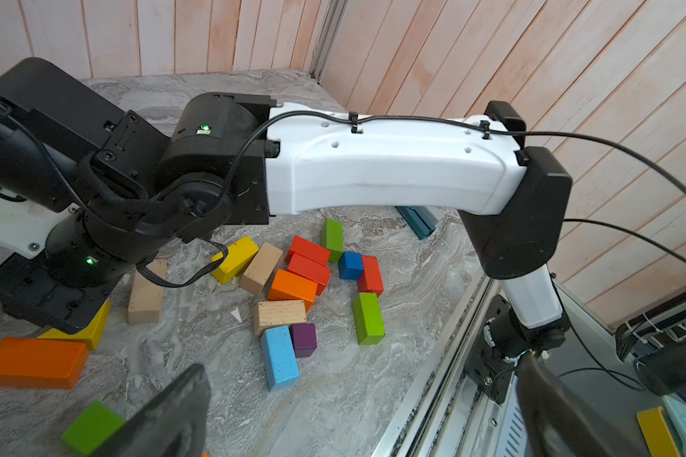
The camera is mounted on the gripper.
Operator: Which way, and how far, should the hand shift sideways to be centered on the orange block at pixel (x=25, y=363)? Report lengths in millimeters. Answer in JSON. Use signs: + is right.
Robot: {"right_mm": -284}
Operator: Which way, and how far, should the hand shift sideways to be centered on the yellow brick at pixel (x=242, y=249)? Report lengths in millimeters. Answer in JSON. Use signs: + is right.
Robot: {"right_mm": -160}
Operator: Which way, and how far, should the hand shift sideways to be centered on the green brick at pixel (x=366, y=307)? Report lengths in millimeters. Answer in JSON. Positive means right.
Robot: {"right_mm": 5}
Operator: How far does the TCP still need to travel forward to reach the level of the green brick at pixel (x=366, y=307)? Report lengths in millimeters. Answer in JSON.
Robot: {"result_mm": 260}
Operator: How much more must the gripper move forward for its fingers to be level with the orange block at pixel (x=25, y=363)? Report lengths in millimeters. Answer in JSON.
Robot: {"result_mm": 111}
